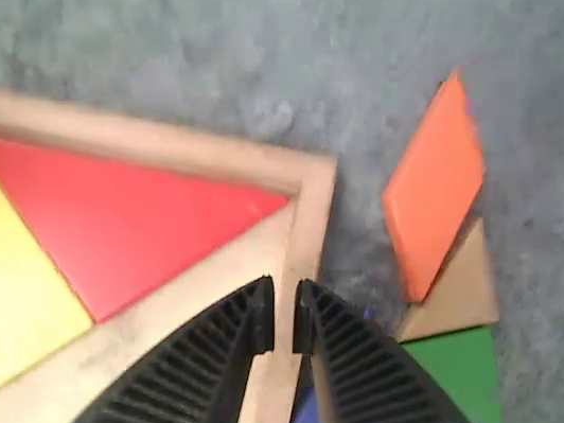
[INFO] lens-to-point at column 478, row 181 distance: 0.156m.
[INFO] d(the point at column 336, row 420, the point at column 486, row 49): 0.139m.
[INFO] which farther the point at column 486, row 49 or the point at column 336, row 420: The point at column 486, row 49.
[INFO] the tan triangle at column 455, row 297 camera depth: 0.157m.
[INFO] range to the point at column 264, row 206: 0.151m.
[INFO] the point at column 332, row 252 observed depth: 0.162m.
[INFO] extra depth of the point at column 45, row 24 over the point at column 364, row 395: 0.072m.
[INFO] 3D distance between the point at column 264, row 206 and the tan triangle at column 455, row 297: 0.069m.
